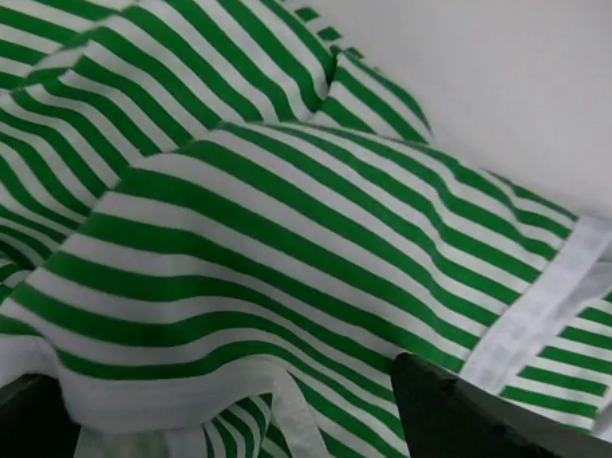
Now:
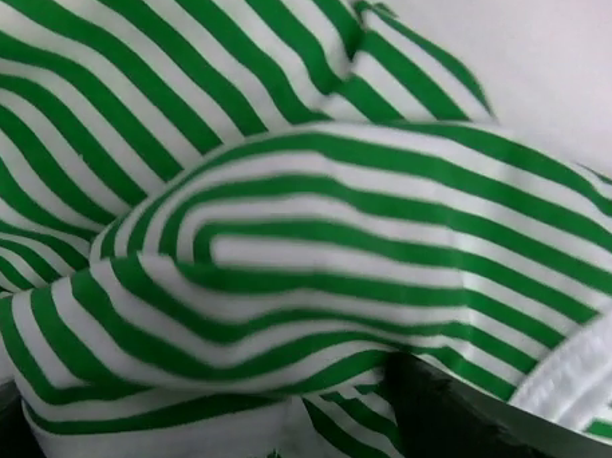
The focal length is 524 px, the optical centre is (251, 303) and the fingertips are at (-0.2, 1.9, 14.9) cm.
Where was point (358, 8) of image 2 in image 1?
[334, 52]
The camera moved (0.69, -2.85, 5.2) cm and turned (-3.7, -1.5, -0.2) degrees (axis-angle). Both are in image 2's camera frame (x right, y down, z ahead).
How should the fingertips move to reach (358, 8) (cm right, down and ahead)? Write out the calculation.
In image 1: (334, 52)
Lens distortion: small
With the camera's turn undone = (334, 52) rotated by (3.7, 1.5, 0.2) degrees = (352, 8)
Shift in x = 352 − 358 = -6 px, too small to triangulate
Depth by eye ≈ 13.1 cm
Right of the camera = (x − centre x) × depth ÷ focal length = (358 − 251) × 13.1 ÷ 524 = 2.7 cm
Down from the camera = (y − centre y) × depth ÷ focal length = (8 − 303) × 13.1 ÷ 524 = -7.4 cm
Offset = (right, down, depth) − fingertips = (2.7, -7.4, 13.1) − (-0.2, 1.9, 14.9) = (2.9, -9.3, -1.8) cm
Between the fingers? no
